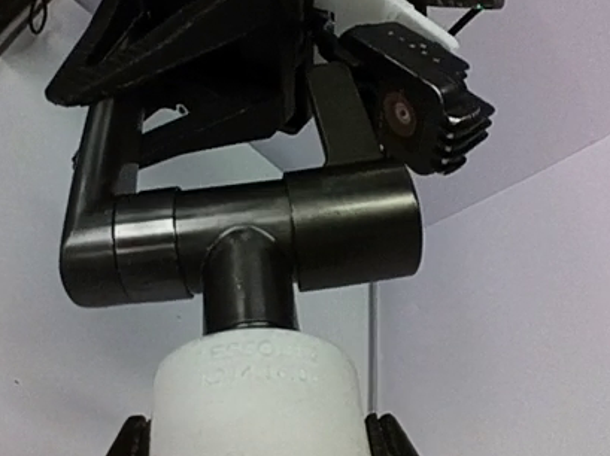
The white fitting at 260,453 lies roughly 3.1 cm from the fingertips.
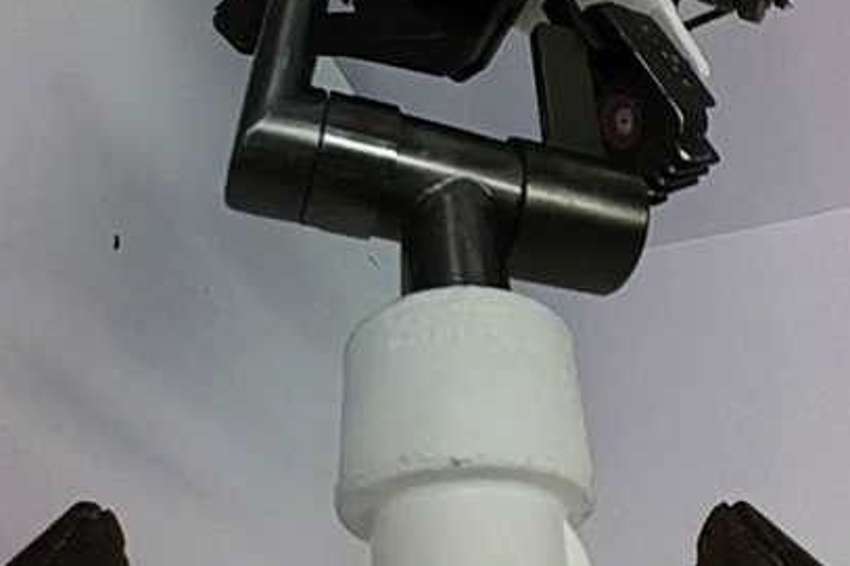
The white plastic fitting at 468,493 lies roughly 1.7 cm from the fingertips.
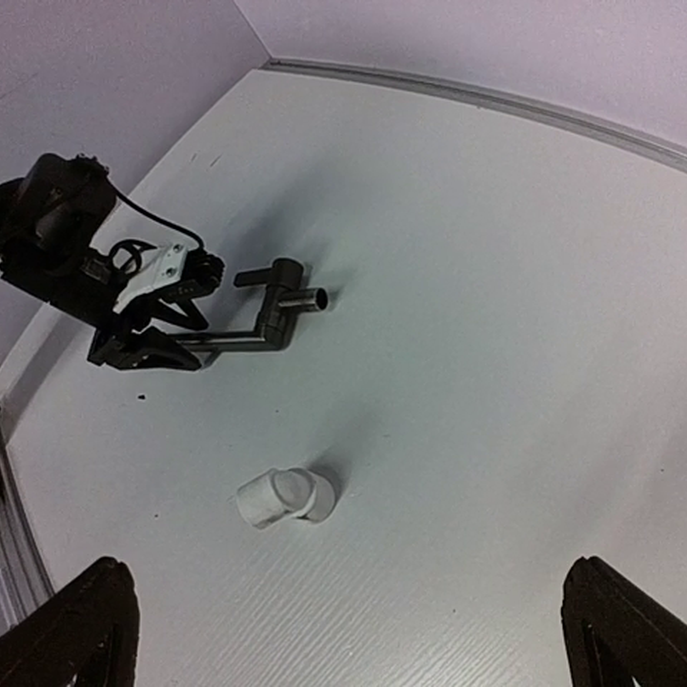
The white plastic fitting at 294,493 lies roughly 23.3 cm from the fingertips.
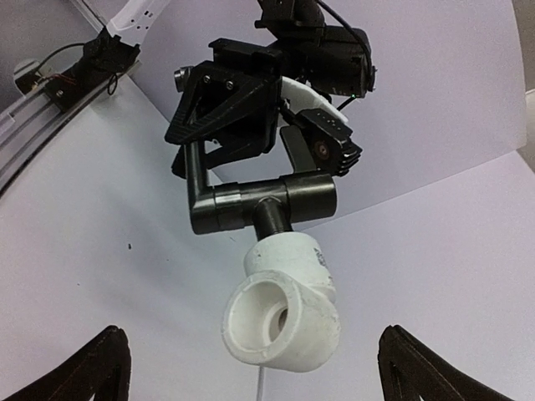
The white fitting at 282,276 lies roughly 2.6 cm from the fingertips.
